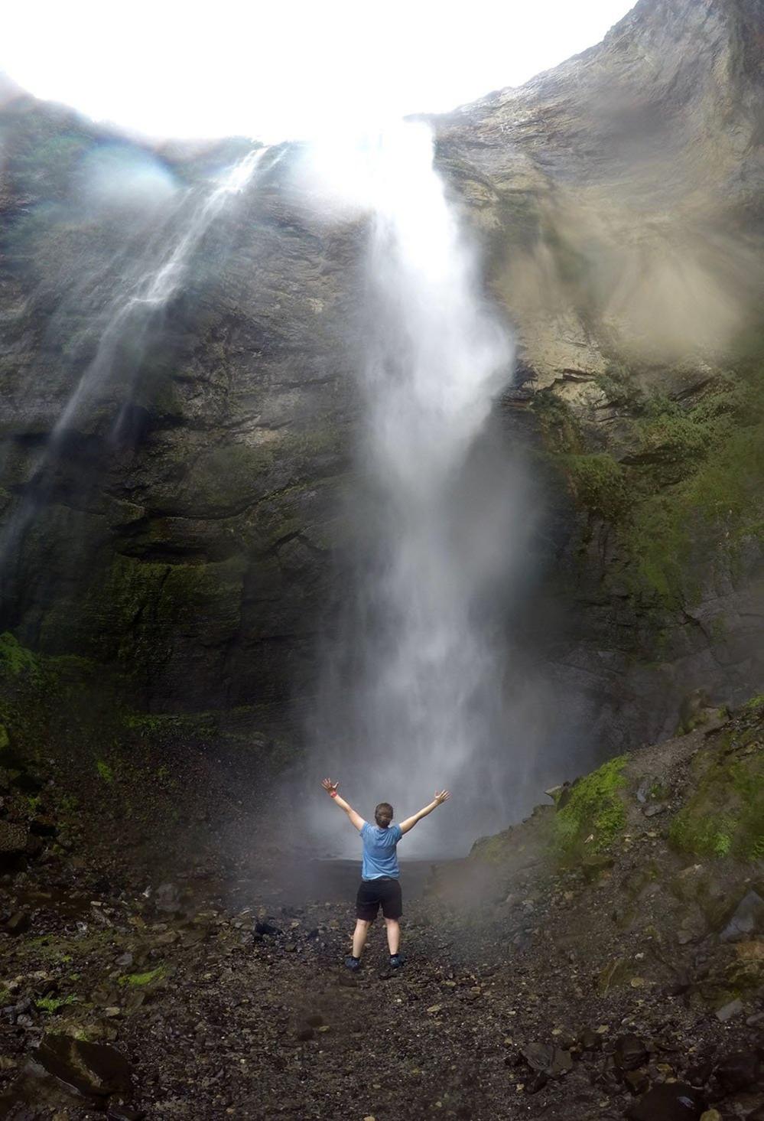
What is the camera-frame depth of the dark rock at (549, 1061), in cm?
474.8
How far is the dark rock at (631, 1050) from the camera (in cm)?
449.2
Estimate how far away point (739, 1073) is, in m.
4.01
